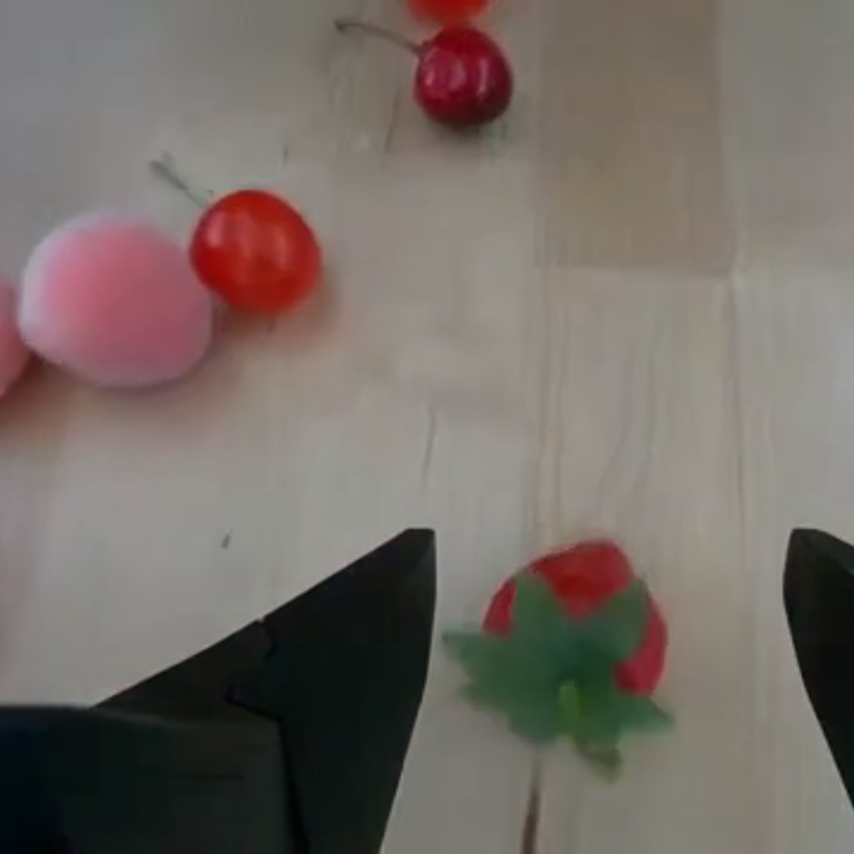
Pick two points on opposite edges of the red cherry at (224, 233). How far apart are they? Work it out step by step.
Physical span ≈ 2.1 cm
Edges: (193, 265), (267, 191)
Apparent span = √((267 - 193)² + (265 - 191)²) = 105 px
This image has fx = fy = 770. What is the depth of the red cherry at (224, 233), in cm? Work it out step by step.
Depth = focal length × physical span / apparent span = 770 × 2.1 / 105 = 15.4 cm
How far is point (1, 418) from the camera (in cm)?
15.6
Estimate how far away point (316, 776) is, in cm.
7.6
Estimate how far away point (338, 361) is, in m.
0.166
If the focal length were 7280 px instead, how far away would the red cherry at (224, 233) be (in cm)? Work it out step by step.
Depth = focal length × physical span / apparent span = 7280 × 2.1 / 105 = 145.6 cm
